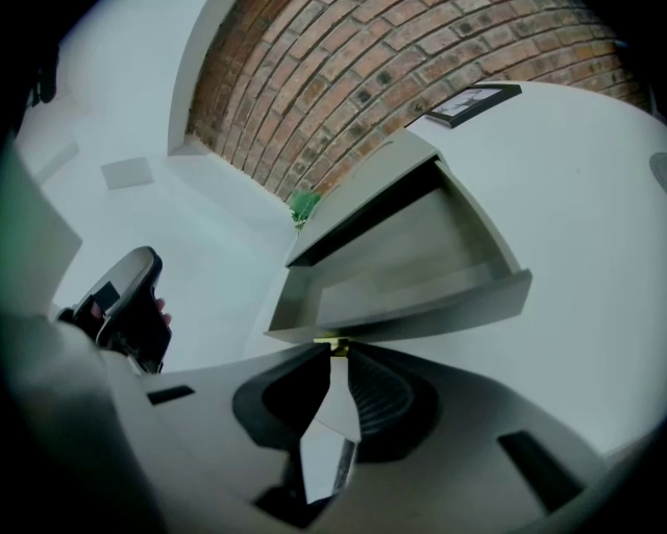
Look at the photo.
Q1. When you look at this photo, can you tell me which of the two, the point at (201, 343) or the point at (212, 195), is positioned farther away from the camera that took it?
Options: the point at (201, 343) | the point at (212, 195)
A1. the point at (212, 195)

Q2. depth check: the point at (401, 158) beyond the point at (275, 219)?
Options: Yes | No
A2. No

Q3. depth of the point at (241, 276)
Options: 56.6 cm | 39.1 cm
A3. 56.6 cm

